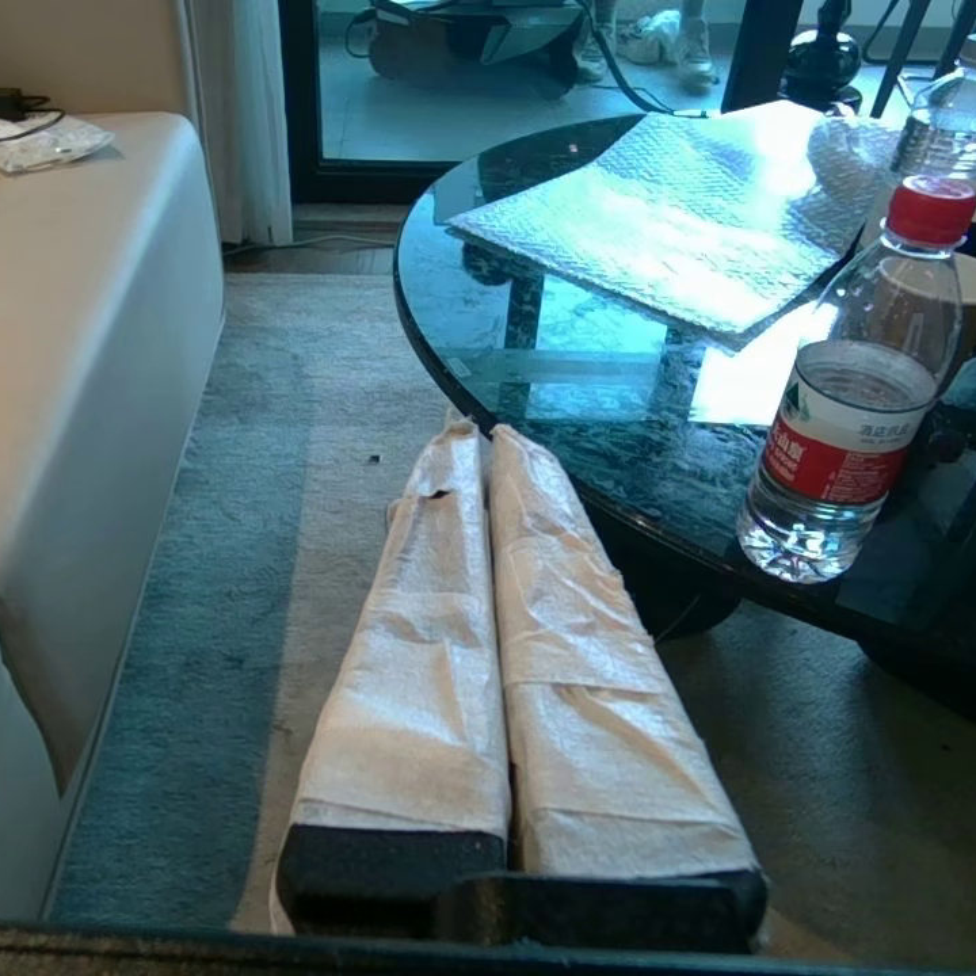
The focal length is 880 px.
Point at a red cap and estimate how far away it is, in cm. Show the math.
Pixel: (930, 214)
Edges: (891, 201), (972, 217)
Size in pixels = √((972 - 891)² + (217 - 201)²) = 83 px
Real size ≈ 3.3 cm
Depth = focal length · real size / size in pixels = 880 · 3.3 / 83 = 35.0 cm
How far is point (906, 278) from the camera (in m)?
0.383
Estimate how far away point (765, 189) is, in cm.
90.5
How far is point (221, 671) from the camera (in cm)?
97.9
